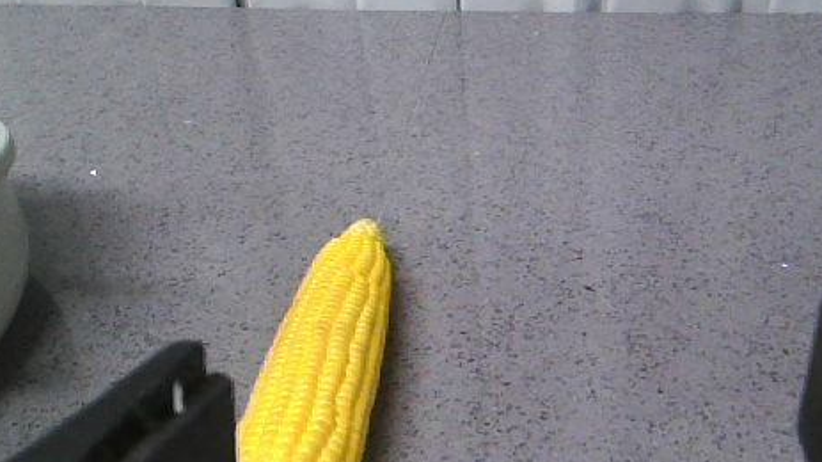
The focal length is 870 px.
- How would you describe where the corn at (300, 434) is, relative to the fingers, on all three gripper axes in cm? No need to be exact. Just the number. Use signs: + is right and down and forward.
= [-8, 14, 17]
